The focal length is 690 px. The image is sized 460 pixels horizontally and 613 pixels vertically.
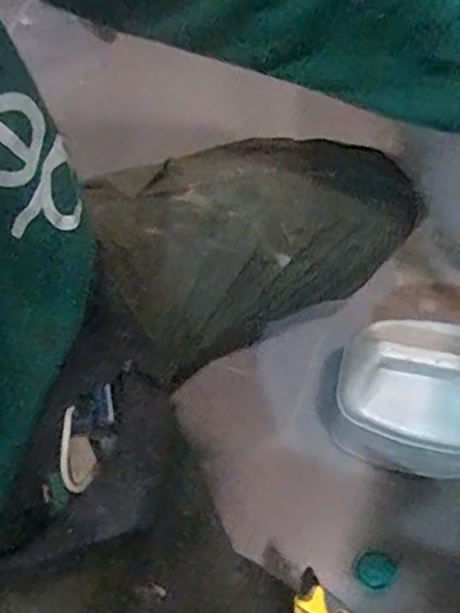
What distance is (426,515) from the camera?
2.495 ft

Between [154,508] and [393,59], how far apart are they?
1.171 ft

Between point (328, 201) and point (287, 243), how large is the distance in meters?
0.061

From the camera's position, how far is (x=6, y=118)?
0.367m

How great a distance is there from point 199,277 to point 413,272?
375 millimetres

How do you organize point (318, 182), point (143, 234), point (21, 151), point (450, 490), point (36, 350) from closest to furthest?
point (21, 151) → point (36, 350) → point (143, 234) → point (318, 182) → point (450, 490)

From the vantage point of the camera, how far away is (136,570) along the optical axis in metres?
0.516

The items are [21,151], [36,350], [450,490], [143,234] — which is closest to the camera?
[21,151]

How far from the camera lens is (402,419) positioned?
0.595 metres

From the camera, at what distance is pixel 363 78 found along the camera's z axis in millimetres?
425

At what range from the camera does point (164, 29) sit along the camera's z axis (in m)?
0.404

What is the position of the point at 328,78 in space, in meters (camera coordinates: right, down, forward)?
(0.063, -0.144, 0.432)

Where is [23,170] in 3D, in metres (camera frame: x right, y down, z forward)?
(-0.114, -0.076, 0.392)

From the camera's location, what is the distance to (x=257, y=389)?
2.694 feet

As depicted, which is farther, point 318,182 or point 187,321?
point 318,182

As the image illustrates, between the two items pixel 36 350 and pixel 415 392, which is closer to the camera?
pixel 36 350

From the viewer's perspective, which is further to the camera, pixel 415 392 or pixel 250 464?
pixel 250 464

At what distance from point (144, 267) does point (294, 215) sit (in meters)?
0.146

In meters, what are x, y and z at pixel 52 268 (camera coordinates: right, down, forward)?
(-0.110, -0.024, 0.440)

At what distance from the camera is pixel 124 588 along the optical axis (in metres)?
0.511

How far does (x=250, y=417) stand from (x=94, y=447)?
337 millimetres

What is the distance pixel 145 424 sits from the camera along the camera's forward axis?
53.1 centimetres

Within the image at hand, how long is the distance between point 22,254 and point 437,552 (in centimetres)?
56.3
